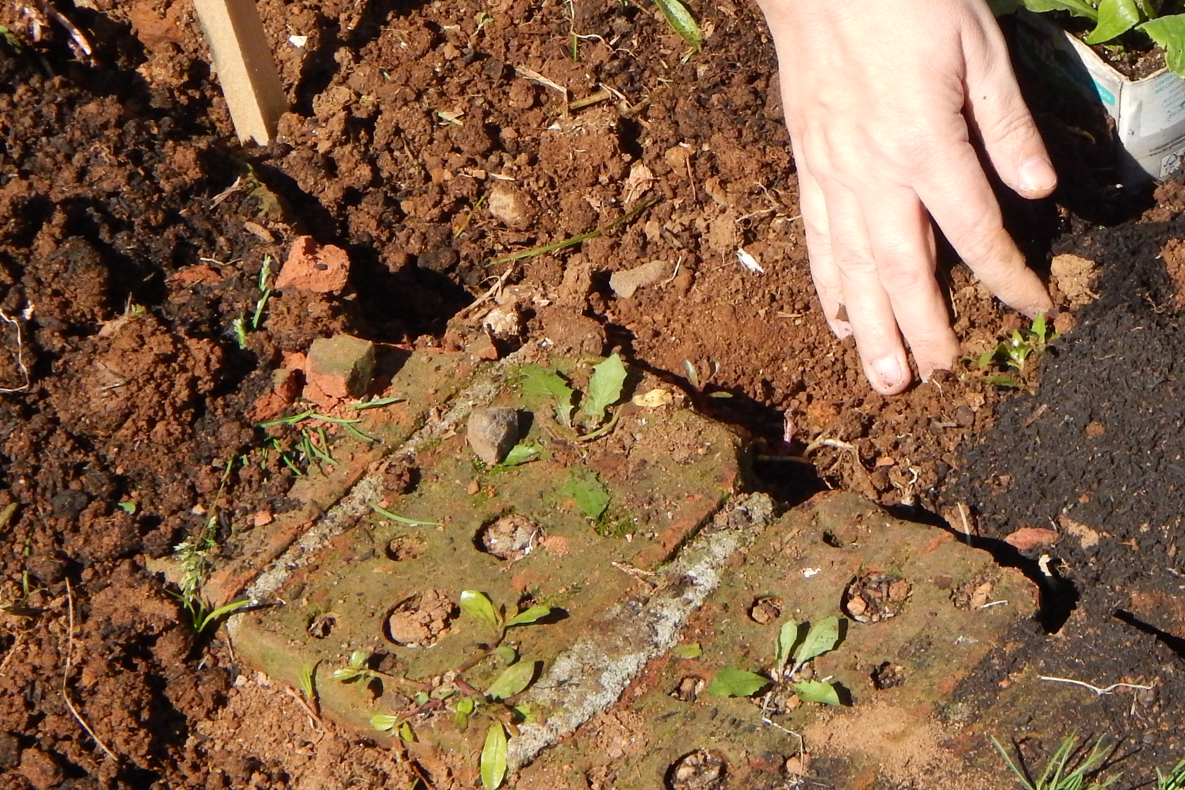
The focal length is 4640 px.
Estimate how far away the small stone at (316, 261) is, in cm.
196.6
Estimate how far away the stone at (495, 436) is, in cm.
189.1
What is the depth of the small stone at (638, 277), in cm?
199.6
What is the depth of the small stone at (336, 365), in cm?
191.9
